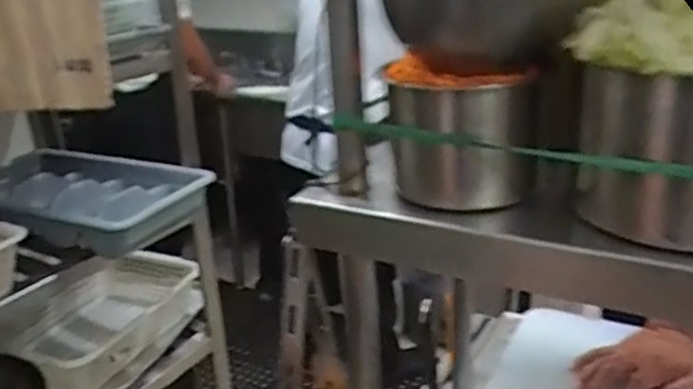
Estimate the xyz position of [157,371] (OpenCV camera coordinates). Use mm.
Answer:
(-405, 379, 1390)

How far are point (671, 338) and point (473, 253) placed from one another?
1.006ft

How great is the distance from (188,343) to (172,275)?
0.728 ft

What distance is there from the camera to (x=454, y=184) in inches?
17.30

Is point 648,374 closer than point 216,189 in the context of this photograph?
Yes

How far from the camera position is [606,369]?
811 millimetres

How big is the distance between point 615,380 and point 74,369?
3.215 feet

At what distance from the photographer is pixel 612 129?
0.387 meters

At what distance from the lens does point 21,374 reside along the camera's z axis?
123.7cm

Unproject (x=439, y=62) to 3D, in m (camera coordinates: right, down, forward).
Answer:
(0.061, -0.087, 0.429)

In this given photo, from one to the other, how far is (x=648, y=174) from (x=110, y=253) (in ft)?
3.318

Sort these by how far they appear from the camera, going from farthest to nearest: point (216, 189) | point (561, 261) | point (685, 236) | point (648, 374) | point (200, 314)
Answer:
point (216, 189), point (200, 314), point (561, 261), point (648, 374), point (685, 236)

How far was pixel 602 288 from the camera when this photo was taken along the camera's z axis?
109.0 cm

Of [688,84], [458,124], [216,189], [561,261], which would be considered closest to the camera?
[688,84]

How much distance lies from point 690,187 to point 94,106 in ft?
2.984

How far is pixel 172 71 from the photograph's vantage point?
136.7 cm

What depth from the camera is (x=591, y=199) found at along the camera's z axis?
16.27 inches

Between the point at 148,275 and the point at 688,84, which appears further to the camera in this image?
the point at 148,275

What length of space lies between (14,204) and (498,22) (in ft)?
3.377

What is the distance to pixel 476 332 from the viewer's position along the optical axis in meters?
1.030

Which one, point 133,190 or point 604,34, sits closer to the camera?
point 604,34

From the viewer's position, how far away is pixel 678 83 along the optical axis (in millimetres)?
348

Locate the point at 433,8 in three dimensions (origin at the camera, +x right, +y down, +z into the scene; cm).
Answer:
(5.4, -11.6, 40.4)
